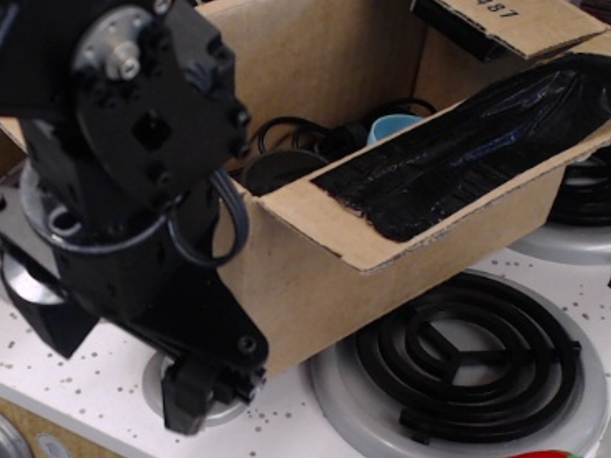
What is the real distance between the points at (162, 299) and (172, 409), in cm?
4.6
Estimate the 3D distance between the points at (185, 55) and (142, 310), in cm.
8.4
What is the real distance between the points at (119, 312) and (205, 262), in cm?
3.0
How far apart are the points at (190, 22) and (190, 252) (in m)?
0.080
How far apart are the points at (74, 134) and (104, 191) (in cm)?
1.8
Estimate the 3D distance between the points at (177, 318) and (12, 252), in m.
0.063
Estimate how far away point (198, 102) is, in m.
0.218
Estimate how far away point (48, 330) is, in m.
0.343
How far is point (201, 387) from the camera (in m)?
0.295
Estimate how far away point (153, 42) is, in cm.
19.2
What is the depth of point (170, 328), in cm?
28.7
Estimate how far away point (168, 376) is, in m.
0.300
